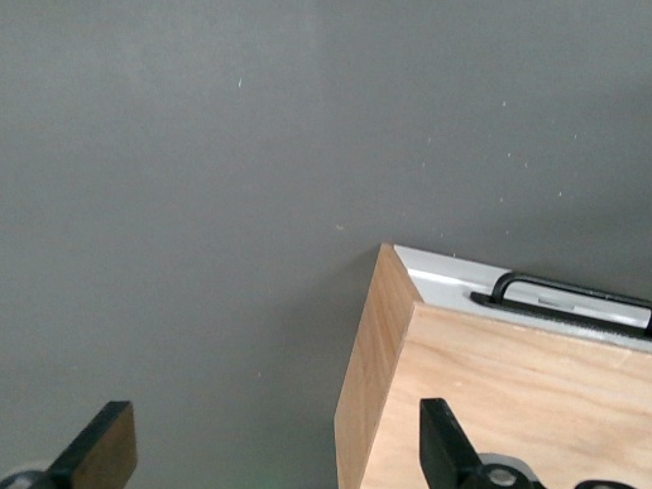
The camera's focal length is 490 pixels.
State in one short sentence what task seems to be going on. A gripper seems to be approaching a wooden box with a black handle.
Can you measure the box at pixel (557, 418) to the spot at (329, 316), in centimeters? 28.6 centimeters
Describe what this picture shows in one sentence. A light wooden box-like object with a white top panel and a black handle sits against a plain grey background, with dark gripper fingers at the bottom edge.
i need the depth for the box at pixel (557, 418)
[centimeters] 43.4 centimeters
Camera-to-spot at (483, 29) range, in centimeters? 55.2 centimeters
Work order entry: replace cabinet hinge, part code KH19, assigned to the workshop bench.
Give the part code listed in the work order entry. KH19
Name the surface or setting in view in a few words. A plain grey surface with small pale specks
